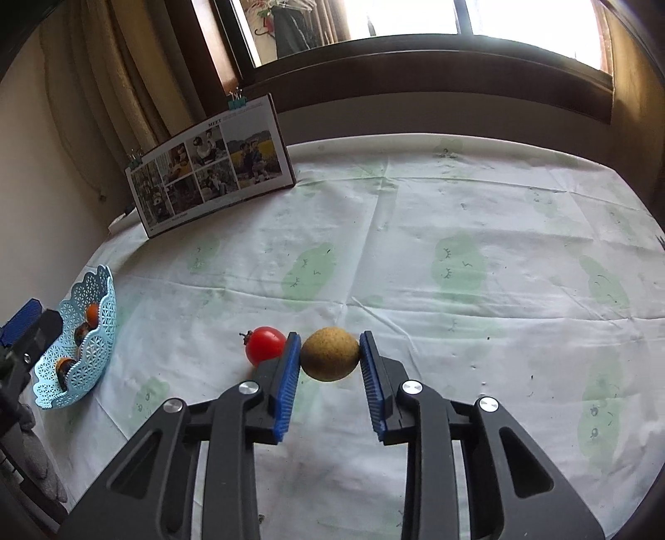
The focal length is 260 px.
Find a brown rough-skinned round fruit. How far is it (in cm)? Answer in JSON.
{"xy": [331, 353], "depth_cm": 10.9}
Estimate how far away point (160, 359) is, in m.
0.186
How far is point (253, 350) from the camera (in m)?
0.151
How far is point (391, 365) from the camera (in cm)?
9.2
